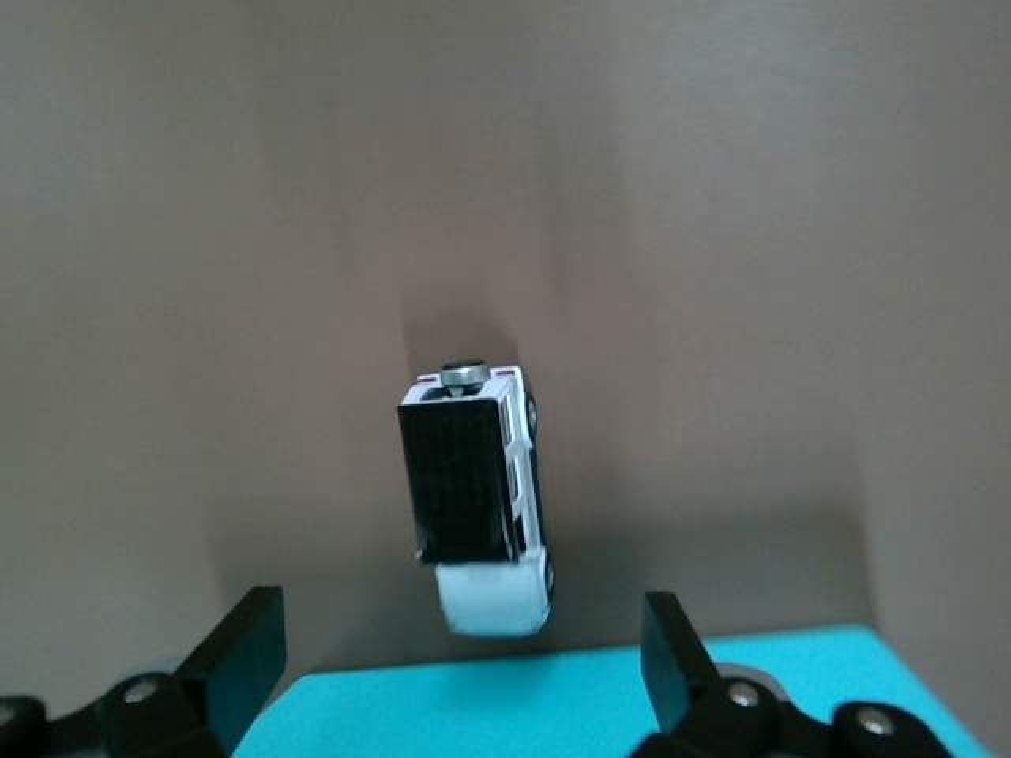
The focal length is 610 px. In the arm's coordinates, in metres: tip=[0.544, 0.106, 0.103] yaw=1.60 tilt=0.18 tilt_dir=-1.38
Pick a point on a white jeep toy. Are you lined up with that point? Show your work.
White jeep toy: pixel (468, 417)
Where the gripper would land: (497, 544)
Error right in the image ≈ -0.008 m
Error up in the image ≈ 0.042 m
Image right, in the arm's axes = (cos(yaw), sin(yaw)) = (cos(1.60), sin(1.60)) = (-0.029, 1.000)
Image up, in the arm's axes = (-sin(yaw), cos(yaw)) = (-1.000, -0.029)
Move = error right × image right + error up × image up = -0.008 × (-0.029, 1.000) + 0.042 × (-1.000, -0.029) = (-0.042, -0.009) m
New position = tip + move = (0.544, 0.106) + (-0.042, -0.009) = (0.502, 0.097) m
Length of the move = √((-0.042)² + (-0.009)²) = 0.043 m
Lined up (within 0.02 m)? 0.043 ≥ 0.02, so no
